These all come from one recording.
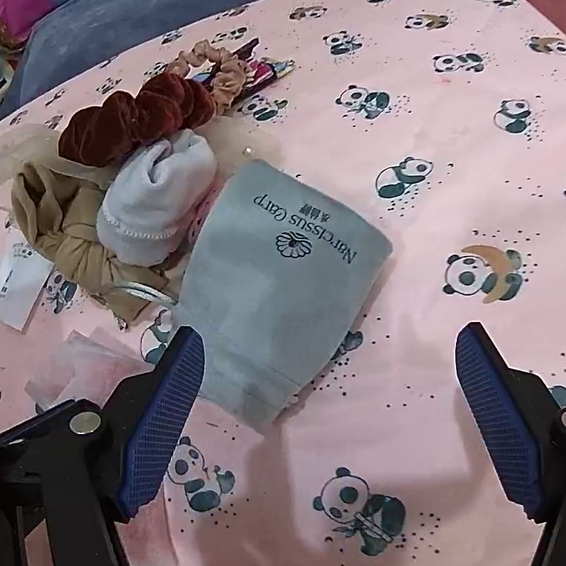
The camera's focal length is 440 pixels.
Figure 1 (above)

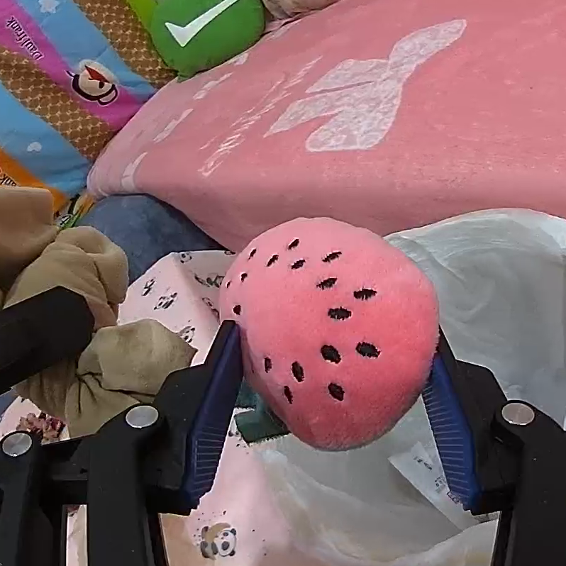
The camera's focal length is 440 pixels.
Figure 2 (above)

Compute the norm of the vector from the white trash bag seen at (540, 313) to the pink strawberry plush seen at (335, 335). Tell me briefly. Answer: Roughly 28.7 cm.
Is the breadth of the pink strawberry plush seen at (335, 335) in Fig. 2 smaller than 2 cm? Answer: nope
